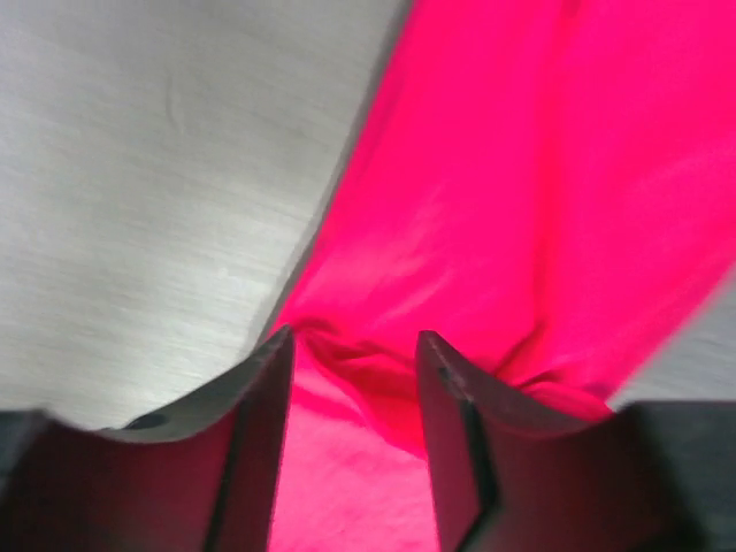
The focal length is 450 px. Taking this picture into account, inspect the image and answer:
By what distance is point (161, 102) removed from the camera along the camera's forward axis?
0.17 metres

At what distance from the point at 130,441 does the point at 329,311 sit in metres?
0.19

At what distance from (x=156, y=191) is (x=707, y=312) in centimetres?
32.7

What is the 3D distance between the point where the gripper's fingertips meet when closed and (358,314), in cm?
8.3

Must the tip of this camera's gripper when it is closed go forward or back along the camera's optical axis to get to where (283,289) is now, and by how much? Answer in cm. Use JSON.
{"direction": "forward", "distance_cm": 7.4}

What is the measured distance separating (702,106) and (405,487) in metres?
0.28

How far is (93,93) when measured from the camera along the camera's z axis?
0.555 feet

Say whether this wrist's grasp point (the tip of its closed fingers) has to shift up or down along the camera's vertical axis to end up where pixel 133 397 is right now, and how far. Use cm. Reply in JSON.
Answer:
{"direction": "down", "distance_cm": 4.5}

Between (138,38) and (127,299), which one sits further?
(127,299)

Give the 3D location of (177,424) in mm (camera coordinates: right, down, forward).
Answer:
(-29, 23, 69)

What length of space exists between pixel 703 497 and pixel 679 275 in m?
0.28

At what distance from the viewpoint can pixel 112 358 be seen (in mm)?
225

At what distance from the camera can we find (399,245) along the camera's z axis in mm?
220

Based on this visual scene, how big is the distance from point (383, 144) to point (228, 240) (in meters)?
0.08

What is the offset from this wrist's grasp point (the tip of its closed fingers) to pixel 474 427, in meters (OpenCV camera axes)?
(0.021, 0.006, -0.075)

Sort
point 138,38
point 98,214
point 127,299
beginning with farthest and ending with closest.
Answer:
point 127,299, point 98,214, point 138,38

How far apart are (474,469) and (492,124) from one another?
165mm

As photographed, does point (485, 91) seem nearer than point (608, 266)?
Yes

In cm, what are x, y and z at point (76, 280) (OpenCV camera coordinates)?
(-13.2, 0.1, 20.2)

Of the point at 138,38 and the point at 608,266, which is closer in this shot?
the point at 138,38

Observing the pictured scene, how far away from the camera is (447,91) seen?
7.46 inches

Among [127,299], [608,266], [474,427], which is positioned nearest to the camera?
[474,427]

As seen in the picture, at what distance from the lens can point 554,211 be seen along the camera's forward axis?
0.744 feet

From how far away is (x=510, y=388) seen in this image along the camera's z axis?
9.1 centimetres

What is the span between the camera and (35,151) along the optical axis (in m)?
0.17

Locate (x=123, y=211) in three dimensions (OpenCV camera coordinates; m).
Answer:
(-0.105, -0.029, 0.192)

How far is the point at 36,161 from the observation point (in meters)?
0.18
